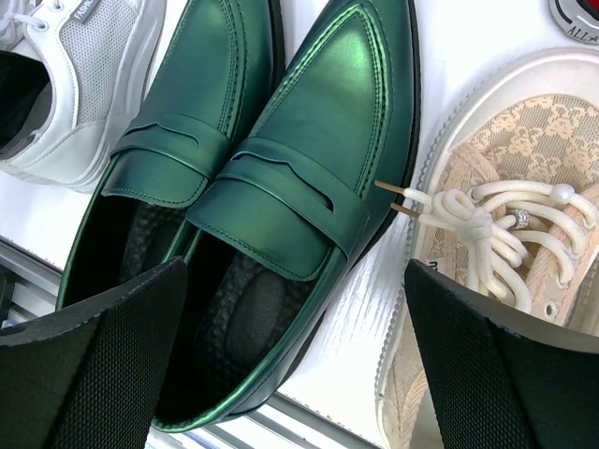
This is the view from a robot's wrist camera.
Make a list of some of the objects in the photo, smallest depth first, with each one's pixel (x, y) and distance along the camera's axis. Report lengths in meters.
- beige lace sneaker: [505, 199], 0.174 m
- green leather loafer: [298, 203], 0.188 m
- green leather loafer: [224, 61], 0.229 m
- white mesh sneaker: [73, 73], 0.265 m

